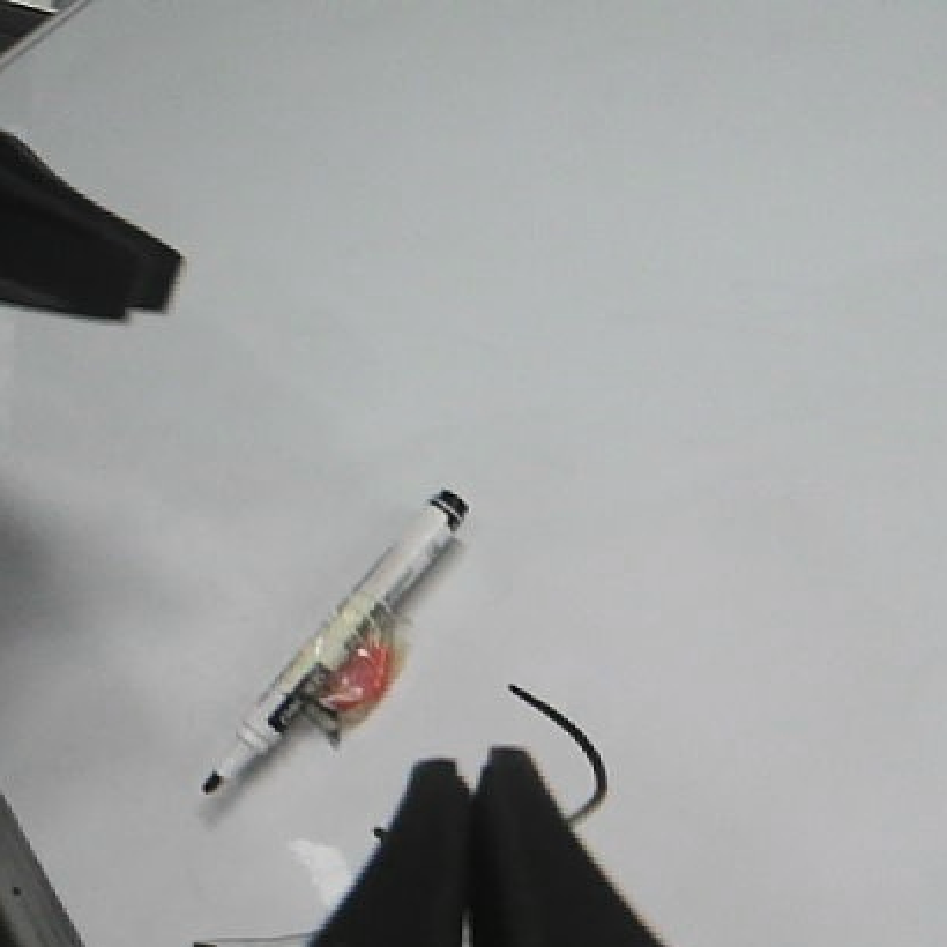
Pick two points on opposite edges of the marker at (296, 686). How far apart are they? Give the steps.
Actual size ~ 13.9 cm
Endpoints: (207, 790), (460, 499)
Size in pixels = sqrt((460 - 207)**2 + (790 - 499)**2) = 386 px
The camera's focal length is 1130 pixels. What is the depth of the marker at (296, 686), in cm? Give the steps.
Distance = focal length * actual size / size in pixels = 1130 * 13.9 / 386 = 40.7 cm
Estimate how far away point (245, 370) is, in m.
0.54
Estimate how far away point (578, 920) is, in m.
0.08
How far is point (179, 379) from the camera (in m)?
0.56
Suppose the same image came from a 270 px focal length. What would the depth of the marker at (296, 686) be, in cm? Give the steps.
Distance = focal length * actual size / size in pixels = 270 * 13.9 / 386 = 9.7 cm
